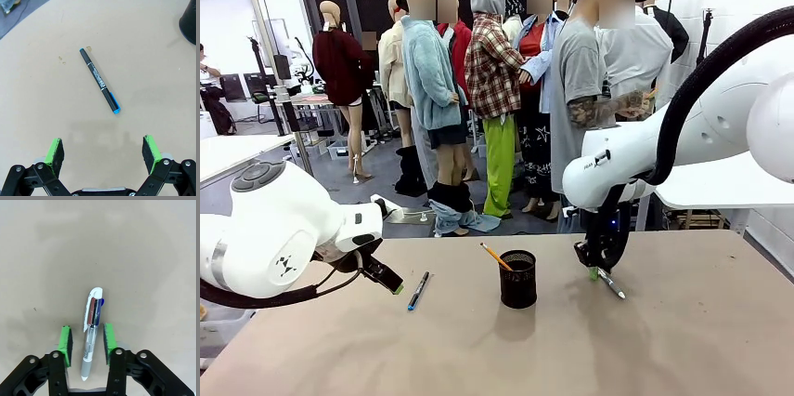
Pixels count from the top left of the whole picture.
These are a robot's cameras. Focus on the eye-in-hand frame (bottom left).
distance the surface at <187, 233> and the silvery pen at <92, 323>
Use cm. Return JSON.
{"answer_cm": 12.8}
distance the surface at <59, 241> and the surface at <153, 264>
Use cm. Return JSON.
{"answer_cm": 8.5}
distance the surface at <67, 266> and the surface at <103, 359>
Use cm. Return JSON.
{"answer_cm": 12.7}
